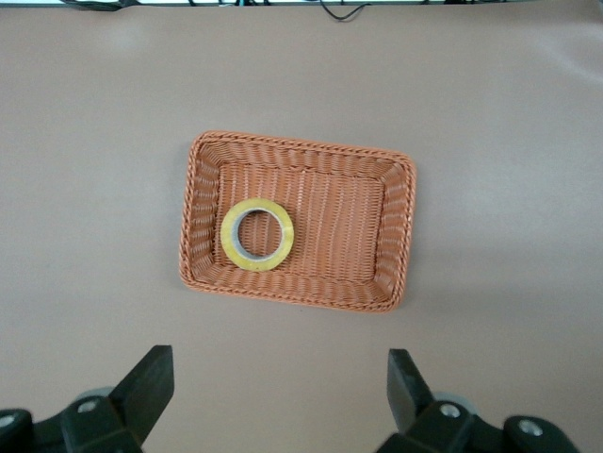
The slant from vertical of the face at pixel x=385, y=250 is 25 degrees.
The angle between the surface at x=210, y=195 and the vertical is 24 degrees.
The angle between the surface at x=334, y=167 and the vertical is 24 degrees.
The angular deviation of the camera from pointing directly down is 2 degrees.
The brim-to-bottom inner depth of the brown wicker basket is 0.060 meters.
